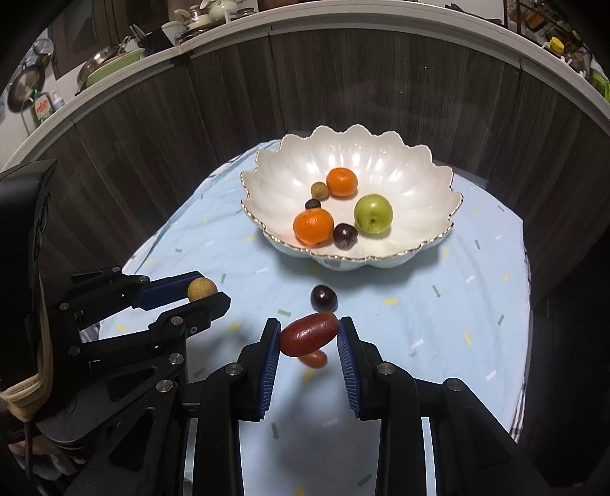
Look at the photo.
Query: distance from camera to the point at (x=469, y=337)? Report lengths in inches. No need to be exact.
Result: About 8 in from the camera.
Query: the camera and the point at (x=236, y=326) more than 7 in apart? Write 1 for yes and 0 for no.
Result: 1
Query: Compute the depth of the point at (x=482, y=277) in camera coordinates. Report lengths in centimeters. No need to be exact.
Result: Around 24 cm.
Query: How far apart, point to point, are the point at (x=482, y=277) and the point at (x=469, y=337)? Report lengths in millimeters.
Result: Close to 85 mm.
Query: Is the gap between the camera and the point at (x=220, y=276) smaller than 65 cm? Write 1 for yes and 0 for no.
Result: 1
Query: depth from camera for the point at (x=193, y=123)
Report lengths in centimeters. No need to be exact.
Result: Roughly 70 cm.
